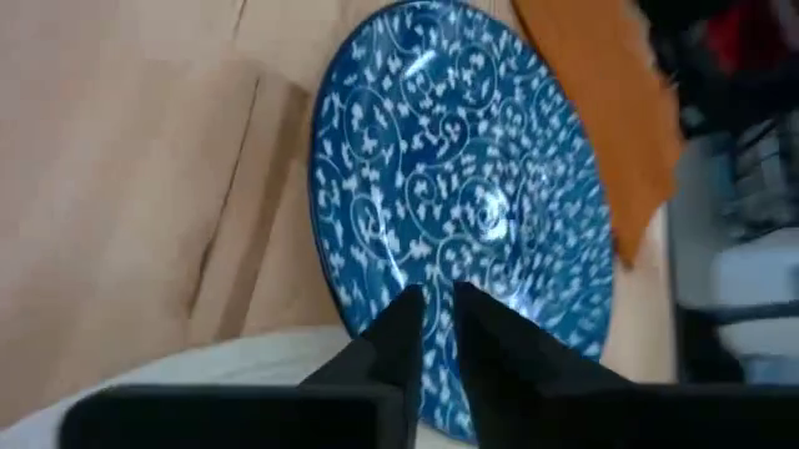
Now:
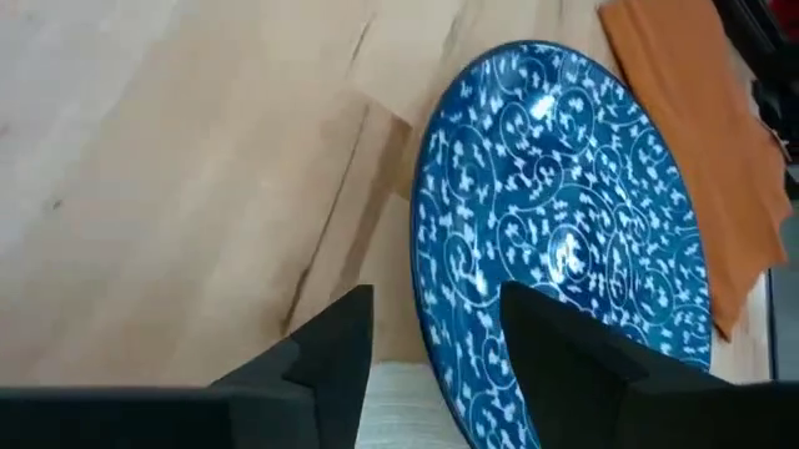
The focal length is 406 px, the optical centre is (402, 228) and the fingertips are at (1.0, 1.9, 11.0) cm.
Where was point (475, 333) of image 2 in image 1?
[391, 290]
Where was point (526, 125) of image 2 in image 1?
[428, 83]
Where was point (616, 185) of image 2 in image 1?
[522, 136]
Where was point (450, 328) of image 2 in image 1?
[362, 287]
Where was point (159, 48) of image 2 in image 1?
out of view
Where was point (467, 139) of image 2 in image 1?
[366, 100]
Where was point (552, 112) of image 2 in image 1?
[453, 70]
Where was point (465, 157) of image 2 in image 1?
[365, 119]
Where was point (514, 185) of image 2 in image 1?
[420, 143]
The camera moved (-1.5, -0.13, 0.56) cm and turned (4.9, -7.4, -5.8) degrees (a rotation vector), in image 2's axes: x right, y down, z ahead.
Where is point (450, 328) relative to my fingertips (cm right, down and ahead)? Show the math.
Match in image 1: (362, 287)
Lens distortion: small
Without the rotation = (362, 287) rotated by (-4.9, 7.4, 5.8) degrees = (407, 321)
Shift in x = 407 − 450 = -43 px
Pixels from centre = 407 − 402 = 5 px
Depth = (focal length × move right − pixels from centre × move ahead) / shift = (406 × (-1.5) − 5 × 0.56) / (-43) = (-609 − 2.8) / (-43) = -611.8 / (-43) = 14.2 cm
Right of the camera = (x − centre x) × depth / focal length = (450 − 402) × 14.2 / 406 = 1.7 cm
Down from the camera = (y − centre y) × depth / focal length = (328 − 228) × 14.2 / 406 = 3.5 cm
From the fingertips = (right, down, depth) − fingertips = (1.7, 3.5, 14.2) − (1.0, 1.9, 11.0) = (0.7, 1.6, 3.2) cm
If I closed now, would that point be between the fingertips? no
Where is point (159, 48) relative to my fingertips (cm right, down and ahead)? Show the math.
Match in image 1: out of view, so can't triangulate
Depth by eye ≈ 11.9 cm
Right of the camera = (x − centre x) × depth / focal length = (159 − 402) × 11.9 / 406 = -7.1 cm
Down from the camera = (y − centre y) × depth / focal length = (48 − 228) × 11.9 / 406 = -5.3 cm
From the fingertips = (right, down, depth) − fingertips = (-7.1, -5.3, 11.9) − (1.0, 1.9, 11.0) = (-8.1, -7.2, 0.9) cm
If I closed now, would that point be between the fingertips? no
